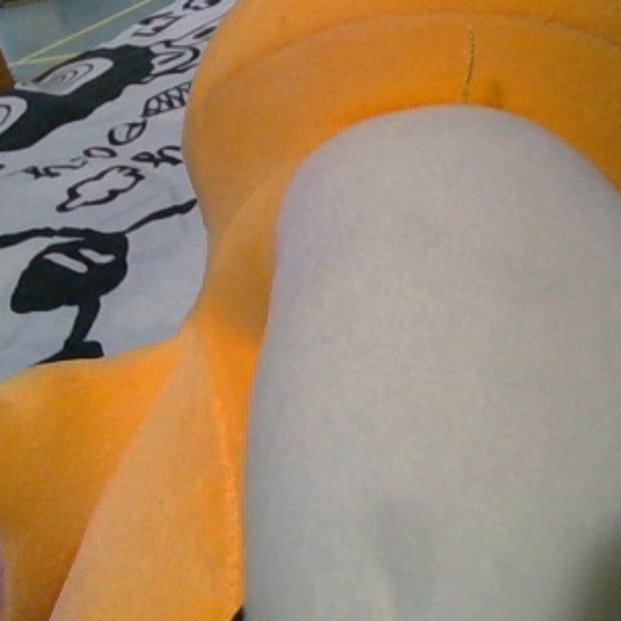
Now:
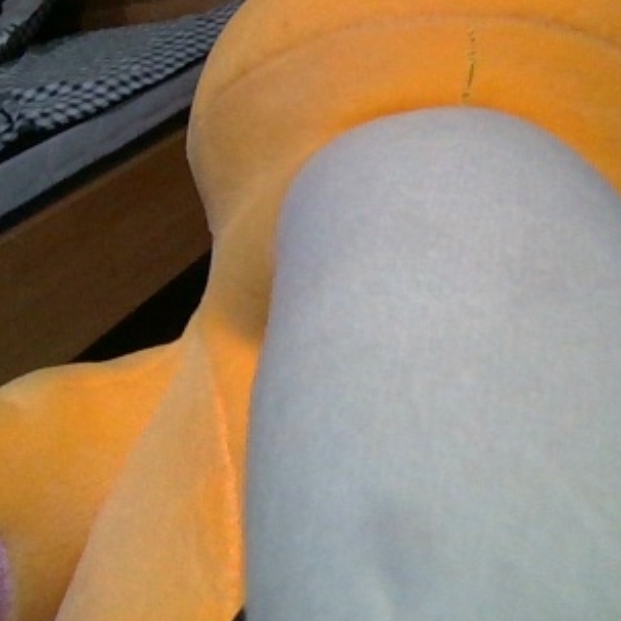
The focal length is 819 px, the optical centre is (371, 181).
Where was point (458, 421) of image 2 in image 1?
moved
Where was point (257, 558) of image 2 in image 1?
on the gripper
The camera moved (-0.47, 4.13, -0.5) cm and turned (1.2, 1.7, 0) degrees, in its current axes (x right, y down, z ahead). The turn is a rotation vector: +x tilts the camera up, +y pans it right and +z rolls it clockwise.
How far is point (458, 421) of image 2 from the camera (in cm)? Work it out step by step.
Same point in image 1: it moved, so can't triangulate
Depth: about 8.2 cm
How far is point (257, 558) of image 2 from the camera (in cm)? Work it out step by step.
Same point in image 1: it moves with the camera, so can't triangulate
Depth: about 8.9 cm
